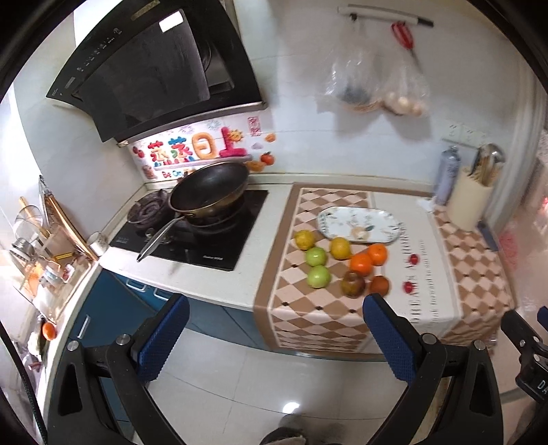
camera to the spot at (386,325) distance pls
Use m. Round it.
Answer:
0.08 metres
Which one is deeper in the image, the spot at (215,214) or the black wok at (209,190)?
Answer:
the black wok at (209,190)
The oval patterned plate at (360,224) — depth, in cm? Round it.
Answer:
65 centimetres
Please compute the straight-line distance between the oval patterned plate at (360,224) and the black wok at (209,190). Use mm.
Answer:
586 millimetres
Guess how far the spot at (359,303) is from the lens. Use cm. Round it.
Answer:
47 centimetres
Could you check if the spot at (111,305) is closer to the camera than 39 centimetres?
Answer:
no
